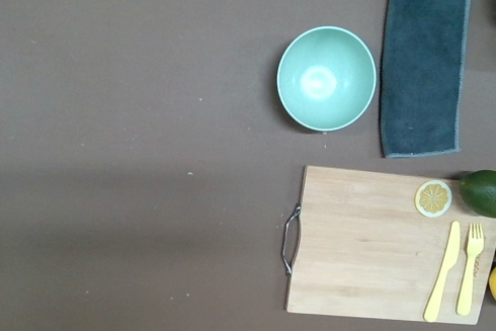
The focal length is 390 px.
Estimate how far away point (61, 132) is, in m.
0.555
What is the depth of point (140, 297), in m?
0.616
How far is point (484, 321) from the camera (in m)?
0.668
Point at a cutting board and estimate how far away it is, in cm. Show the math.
Location: (377, 246)
Edge pixels: (297, 238), (493, 258)
Size in pixels = √((493 - 297)² + (258 - 238)²) = 197 px
True size ≈ 32.8 cm
Distance from the camera = focal length · true size / size in pixels = 390 · 32.8 / 197 = 64.9 cm
